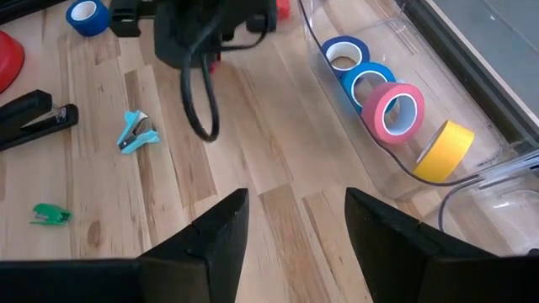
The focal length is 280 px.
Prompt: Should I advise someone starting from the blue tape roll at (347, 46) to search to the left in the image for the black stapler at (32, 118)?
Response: yes

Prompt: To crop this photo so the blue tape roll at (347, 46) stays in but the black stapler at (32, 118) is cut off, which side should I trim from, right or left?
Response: left

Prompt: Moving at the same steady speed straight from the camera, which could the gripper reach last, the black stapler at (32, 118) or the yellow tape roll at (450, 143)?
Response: the black stapler

